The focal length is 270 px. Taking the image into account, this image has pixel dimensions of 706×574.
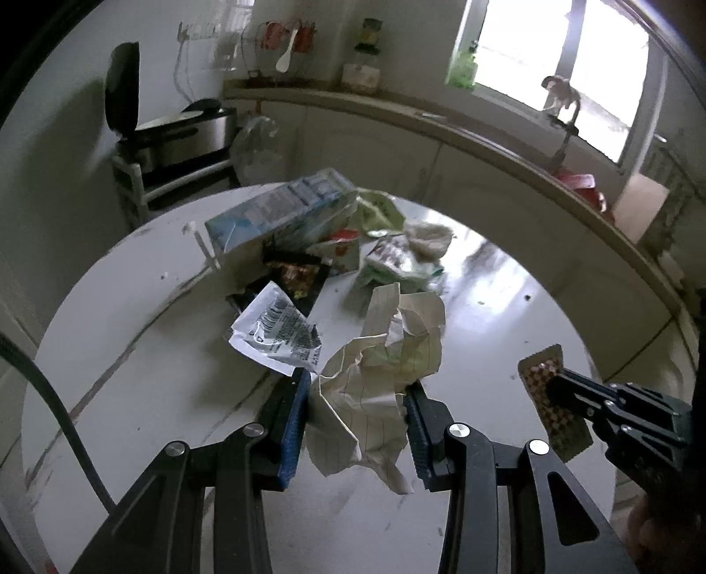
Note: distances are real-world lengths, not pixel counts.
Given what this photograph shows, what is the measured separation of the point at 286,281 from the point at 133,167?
2.200ft

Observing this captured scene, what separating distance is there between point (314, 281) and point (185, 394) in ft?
0.479

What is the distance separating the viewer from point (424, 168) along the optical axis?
65.7 centimetres

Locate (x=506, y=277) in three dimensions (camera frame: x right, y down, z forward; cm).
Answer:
(21.3, -3.6, 34.6)

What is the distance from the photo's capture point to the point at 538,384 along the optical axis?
0.505ft

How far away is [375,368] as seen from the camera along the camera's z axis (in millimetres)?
107

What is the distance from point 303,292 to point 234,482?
19.4 cm

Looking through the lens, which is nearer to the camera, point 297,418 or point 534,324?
point 297,418

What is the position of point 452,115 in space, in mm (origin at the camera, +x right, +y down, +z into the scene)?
(440, -814, 974)

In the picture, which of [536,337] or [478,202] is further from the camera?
[478,202]

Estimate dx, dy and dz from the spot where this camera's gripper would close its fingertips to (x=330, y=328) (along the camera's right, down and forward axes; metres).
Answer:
(-0.017, -0.014, 0.107)

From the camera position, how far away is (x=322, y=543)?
0.123m

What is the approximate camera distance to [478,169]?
581mm

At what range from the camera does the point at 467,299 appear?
29.7 cm

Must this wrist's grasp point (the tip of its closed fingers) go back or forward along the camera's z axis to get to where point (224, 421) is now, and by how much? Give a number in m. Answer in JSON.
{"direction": "forward", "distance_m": 0.036}

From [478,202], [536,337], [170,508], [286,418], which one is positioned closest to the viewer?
[170,508]

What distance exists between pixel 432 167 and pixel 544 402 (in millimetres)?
653

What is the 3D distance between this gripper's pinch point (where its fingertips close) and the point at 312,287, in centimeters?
13.2

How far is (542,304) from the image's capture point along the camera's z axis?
1.051 feet

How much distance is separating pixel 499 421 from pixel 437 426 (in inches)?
6.36

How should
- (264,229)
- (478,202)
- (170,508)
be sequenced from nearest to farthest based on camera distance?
(170,508) < (264,229) < (478,202)

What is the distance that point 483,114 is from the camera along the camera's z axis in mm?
906

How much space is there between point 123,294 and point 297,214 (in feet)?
0.635

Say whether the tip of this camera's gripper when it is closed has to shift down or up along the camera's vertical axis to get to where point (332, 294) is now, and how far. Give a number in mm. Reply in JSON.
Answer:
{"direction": "up", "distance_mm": 43}

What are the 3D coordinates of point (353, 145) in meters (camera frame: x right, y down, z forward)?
(0.007, -0.447, 0.715)

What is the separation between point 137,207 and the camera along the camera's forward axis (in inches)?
23.86
